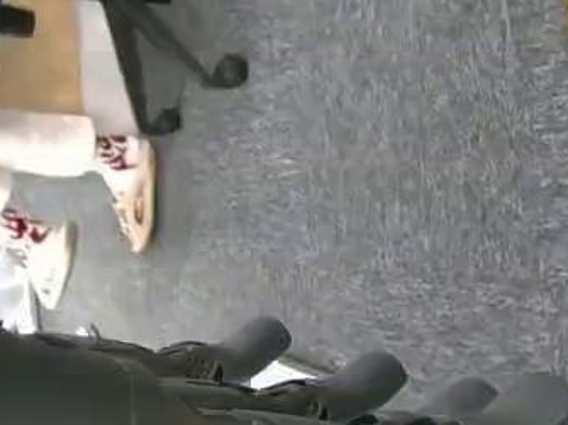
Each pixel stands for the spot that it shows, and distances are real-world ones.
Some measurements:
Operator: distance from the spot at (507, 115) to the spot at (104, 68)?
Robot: Roughly 50.8 in.
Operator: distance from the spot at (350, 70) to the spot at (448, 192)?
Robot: Roughly 10.5 in.
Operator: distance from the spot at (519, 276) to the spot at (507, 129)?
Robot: Roughly 6.5 in.
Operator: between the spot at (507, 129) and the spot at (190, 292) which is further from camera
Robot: The spot at (190, 292) lies farther out.
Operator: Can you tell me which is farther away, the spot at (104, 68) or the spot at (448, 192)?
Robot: The more distant is the spot at (104, 68).
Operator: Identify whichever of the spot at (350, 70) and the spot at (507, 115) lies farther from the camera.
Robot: The spot at (350, 70) is deeper.
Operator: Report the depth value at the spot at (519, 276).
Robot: The depth is 31.5 in.
